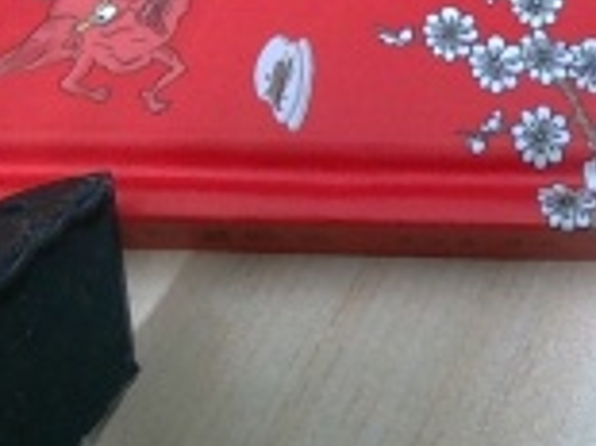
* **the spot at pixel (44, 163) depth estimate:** 9.7 centimeters.
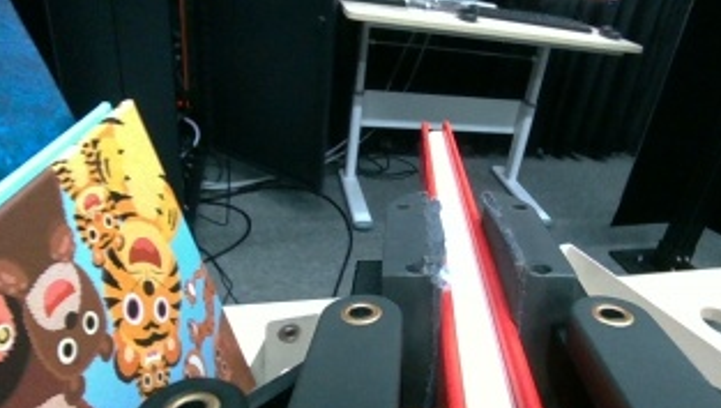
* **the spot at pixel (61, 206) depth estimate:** 12.2 centimeters.
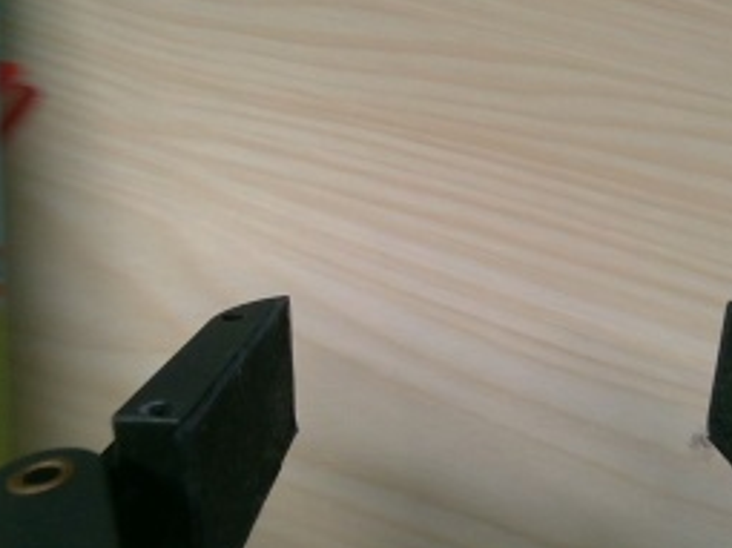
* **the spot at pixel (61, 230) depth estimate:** 17.1 centimeters.
